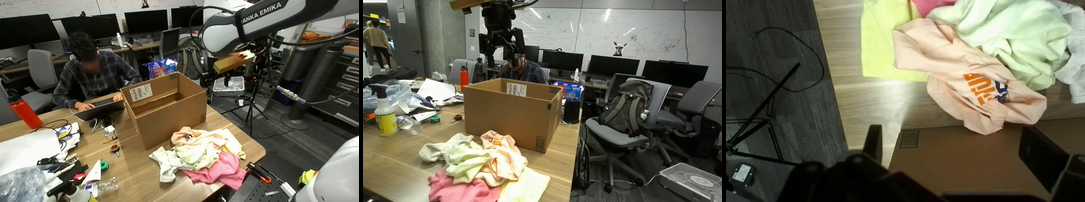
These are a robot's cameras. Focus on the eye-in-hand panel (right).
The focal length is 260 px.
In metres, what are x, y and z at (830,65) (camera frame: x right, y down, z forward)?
(-0.168, -0.082, 0.581)

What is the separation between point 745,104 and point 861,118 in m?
1.226

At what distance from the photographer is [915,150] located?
53.6 cm

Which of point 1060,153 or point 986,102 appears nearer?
point 1060,153

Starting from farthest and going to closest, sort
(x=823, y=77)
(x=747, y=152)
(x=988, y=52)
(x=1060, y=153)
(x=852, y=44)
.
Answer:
1. (x=747, y=152)
2. (x=823, y=77)
3. (x=852, y=44)
4. (x=988, y=52)
5. (x=1060, y=153)

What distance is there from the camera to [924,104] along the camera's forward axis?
0.589m

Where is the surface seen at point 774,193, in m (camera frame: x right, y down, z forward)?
(-0.873, 0.622, 1.722)

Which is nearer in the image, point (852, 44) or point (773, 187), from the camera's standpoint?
point (852, 44)

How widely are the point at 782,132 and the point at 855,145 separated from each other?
1.092 m

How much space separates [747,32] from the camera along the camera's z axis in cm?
134.8

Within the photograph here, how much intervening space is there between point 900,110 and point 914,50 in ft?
0.609

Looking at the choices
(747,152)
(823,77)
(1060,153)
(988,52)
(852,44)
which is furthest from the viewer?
(747,152)

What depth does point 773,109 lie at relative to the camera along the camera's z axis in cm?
149.9

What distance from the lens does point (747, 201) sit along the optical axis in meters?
1.688

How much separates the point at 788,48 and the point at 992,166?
4.095 ft

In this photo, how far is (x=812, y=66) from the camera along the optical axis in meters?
1.367

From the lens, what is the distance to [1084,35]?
0.450m

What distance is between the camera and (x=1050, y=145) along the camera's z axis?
131 millimetres

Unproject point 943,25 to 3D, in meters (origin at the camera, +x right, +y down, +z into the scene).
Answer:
(0.069, -0.137, 0.468)

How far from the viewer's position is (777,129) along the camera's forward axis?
5.072 ft

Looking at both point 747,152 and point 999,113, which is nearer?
point 999,113

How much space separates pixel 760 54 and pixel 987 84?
4.366 ft

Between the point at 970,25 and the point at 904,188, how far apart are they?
393 millimetres
